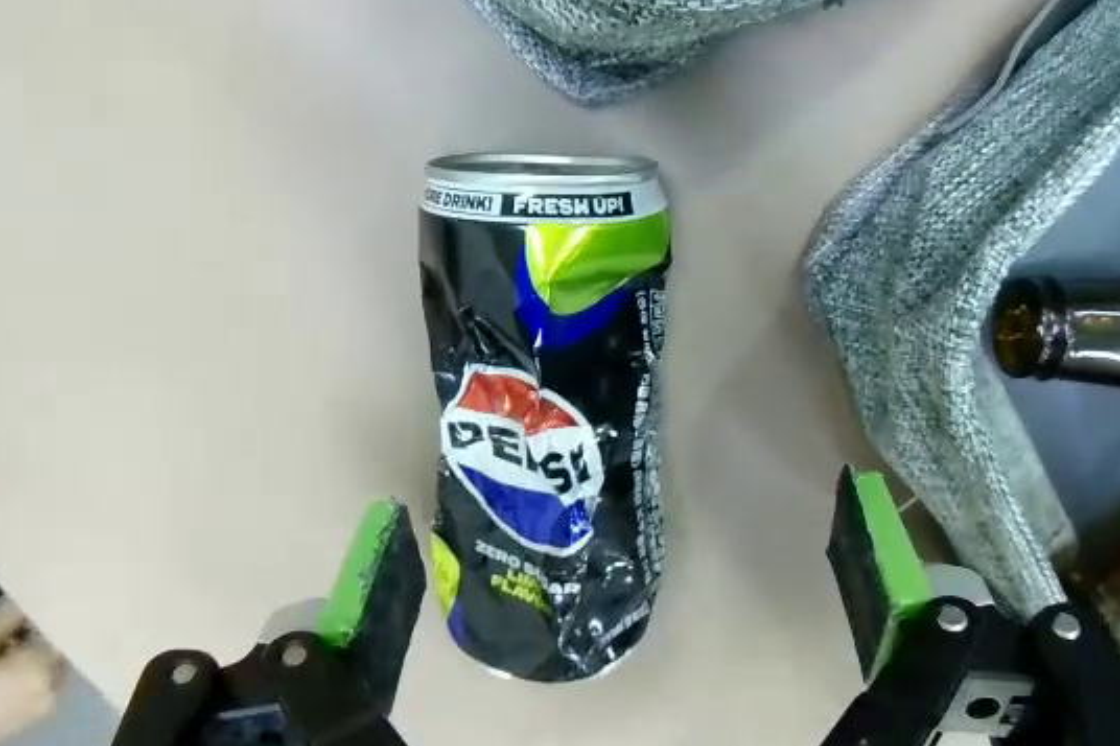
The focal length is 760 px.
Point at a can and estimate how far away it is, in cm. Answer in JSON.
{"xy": [544, 247], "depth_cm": 14.5}
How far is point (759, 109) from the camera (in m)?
0.18
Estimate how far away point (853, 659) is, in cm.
22.6
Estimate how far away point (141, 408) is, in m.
0.23
